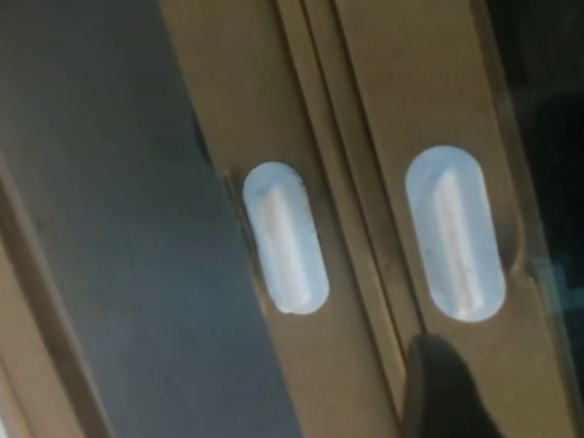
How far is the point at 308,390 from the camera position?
0.18m

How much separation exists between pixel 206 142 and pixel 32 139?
0.05 m

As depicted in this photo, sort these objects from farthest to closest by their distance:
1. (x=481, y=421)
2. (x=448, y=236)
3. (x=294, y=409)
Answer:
(x=294, y=409)
(x=448, y=236)
(x=481, y=421)

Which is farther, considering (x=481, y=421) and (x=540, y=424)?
(x=540, y=424)

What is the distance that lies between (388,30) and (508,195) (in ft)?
0.13

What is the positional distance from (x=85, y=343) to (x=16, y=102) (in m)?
0.07

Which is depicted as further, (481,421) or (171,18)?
(171,18)

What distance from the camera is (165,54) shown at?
6.77 inches

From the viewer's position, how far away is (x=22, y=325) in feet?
0.71

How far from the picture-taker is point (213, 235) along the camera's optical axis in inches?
7.13

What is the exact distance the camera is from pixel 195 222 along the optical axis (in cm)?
18.2

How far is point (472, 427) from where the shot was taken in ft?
0.28

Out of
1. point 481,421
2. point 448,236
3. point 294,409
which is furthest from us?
point 294,409

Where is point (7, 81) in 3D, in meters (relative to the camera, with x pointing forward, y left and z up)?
(0.193, 0.076, 0.037)

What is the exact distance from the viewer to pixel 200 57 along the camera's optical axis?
16.6 centimetres

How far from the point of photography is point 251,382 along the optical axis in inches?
7.47

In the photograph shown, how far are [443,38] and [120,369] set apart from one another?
0.13 meters

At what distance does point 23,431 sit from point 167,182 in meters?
0.11

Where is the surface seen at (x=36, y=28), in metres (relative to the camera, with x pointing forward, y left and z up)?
(0.185, 0.065, 0.049)

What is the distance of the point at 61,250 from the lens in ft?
0.67

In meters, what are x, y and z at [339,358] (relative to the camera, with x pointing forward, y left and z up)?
(0.177, -0.012, -0.034)

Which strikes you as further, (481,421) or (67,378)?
(67,378)

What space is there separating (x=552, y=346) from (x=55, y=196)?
132 millimetres
